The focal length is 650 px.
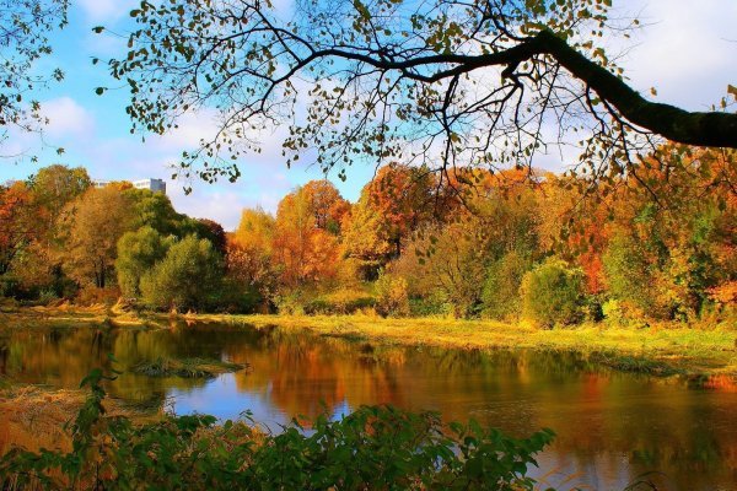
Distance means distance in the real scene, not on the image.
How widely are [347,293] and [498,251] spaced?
1003cm

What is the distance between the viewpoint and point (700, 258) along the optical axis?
2261 cm

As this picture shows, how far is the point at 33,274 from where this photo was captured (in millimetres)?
28391

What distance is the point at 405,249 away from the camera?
115 feet

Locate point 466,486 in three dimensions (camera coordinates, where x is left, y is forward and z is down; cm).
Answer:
(-47, 309, 115)

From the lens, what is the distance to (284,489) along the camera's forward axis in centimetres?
319

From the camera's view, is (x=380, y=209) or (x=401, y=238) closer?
(x=380, y=209)

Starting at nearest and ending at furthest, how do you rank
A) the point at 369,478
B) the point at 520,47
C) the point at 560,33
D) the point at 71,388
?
the point at 369,478
the point at 520,47
the point at 560,33
the point at 71,388

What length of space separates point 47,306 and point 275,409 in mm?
25826

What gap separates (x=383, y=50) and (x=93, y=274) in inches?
1551

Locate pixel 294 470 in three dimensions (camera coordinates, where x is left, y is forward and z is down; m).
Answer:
(0.37, 3.25, 1.13)

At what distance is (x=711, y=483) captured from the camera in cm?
843

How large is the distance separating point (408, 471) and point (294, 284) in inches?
1449

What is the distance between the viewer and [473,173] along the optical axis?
238 inches

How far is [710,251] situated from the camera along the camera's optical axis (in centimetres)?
2175

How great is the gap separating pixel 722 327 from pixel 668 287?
2189 mm

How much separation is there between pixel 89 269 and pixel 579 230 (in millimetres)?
39135

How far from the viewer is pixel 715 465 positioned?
30.1ft

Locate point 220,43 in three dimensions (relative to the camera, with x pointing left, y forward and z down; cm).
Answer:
(122, 533, -167)

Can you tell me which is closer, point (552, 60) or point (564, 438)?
point (552, 60)

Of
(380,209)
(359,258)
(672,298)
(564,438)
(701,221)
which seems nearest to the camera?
(380,209)

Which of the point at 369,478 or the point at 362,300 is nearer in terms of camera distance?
the point at 369,478

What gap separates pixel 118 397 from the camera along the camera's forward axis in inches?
535
